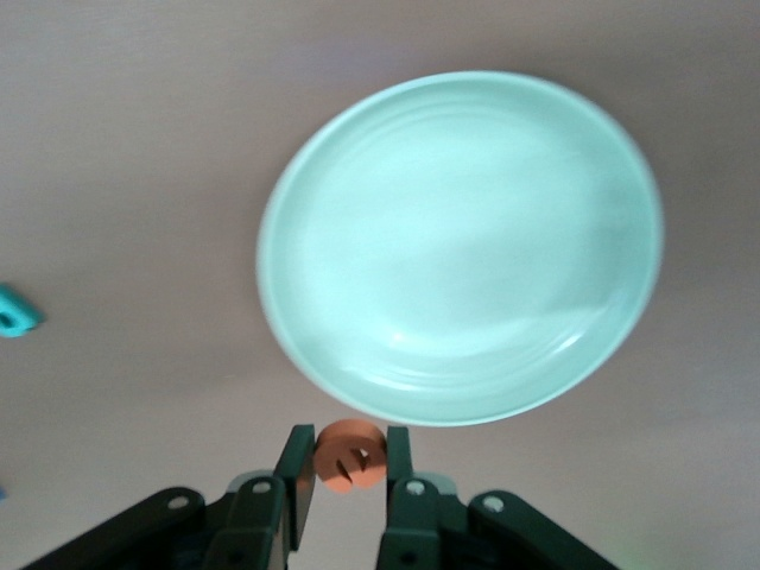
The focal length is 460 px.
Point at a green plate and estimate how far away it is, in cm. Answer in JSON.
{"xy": [460, 240], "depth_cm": 24.6}
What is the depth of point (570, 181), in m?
0.227
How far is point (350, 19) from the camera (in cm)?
19.9
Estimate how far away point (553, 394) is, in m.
0.269
